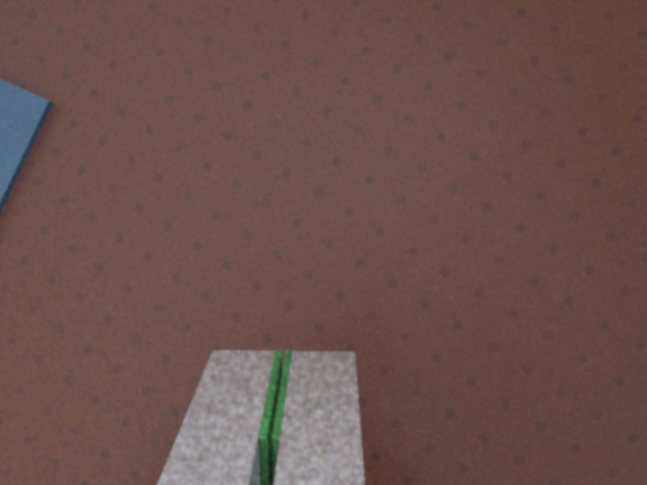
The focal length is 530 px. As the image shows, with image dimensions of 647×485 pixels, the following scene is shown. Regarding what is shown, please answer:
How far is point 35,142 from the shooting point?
16.3cm

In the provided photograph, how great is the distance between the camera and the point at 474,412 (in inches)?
5.60

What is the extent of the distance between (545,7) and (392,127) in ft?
0.180

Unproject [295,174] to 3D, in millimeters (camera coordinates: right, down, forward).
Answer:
(-8, -20, 153)

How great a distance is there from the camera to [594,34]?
0.486 feet

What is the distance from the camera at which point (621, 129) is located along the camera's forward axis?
14.5cm

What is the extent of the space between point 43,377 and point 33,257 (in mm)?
36

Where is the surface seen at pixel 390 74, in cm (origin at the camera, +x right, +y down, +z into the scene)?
(1.9, -4.9, 15.3)

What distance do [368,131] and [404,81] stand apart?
0.059 feet

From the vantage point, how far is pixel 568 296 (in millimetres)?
142

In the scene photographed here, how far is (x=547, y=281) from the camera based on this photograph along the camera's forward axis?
14.3 cm

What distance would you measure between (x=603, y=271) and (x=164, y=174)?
0.417ft

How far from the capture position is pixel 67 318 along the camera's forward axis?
0.514 ft

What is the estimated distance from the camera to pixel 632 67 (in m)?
0.146

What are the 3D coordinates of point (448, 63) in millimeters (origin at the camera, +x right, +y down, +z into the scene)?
(36, -51, 152)

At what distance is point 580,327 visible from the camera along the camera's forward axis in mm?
141

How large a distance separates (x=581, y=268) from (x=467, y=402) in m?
0.048

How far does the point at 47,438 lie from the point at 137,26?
12.5 centimetres
